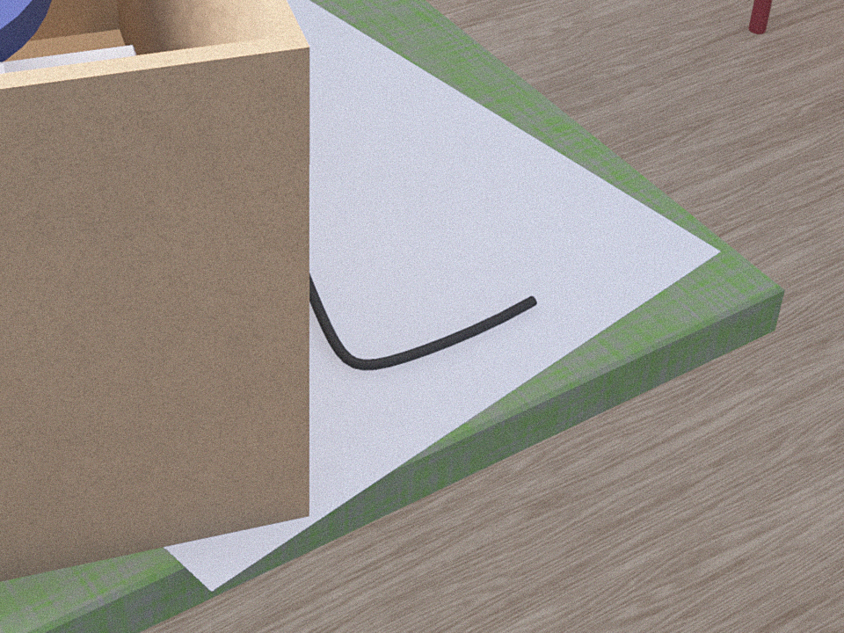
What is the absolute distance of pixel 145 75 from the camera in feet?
1.684

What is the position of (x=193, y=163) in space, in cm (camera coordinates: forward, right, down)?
(54.1, -7.4, -4.9)

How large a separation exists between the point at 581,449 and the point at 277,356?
1.353 meters

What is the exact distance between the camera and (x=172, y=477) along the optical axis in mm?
632

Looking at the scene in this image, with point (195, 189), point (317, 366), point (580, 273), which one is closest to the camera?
point (195, 189)

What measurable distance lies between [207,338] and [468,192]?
10.74 inches

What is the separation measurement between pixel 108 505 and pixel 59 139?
6.66 inches

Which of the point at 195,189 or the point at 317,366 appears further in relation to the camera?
the point at 317,366

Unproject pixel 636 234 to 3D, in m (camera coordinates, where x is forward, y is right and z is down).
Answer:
(0.817, 0.105, -0.040)

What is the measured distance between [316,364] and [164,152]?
21.9 cm

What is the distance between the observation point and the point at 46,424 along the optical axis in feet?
1.949

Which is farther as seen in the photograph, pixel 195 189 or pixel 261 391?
pixel 261 391

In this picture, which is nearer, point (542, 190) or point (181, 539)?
point (181, 539)

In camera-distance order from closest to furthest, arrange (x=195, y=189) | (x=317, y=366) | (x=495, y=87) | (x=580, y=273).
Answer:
(x=195, y=189)
(x=317, y=366)
(x=580, y=273)
(x=495, y=87)

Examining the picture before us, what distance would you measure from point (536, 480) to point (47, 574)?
4.209ft

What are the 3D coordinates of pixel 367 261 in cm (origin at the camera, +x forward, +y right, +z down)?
(79.2, -2.6, -2.6)

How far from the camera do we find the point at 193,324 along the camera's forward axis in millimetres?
585

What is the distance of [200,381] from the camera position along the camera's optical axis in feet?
1.981

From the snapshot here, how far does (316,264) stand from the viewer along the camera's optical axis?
789mm

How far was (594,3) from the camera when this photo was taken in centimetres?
267.9

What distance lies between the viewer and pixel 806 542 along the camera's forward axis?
6.043ft

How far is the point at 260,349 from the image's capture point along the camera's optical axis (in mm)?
603

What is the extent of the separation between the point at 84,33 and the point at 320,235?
0.215 m
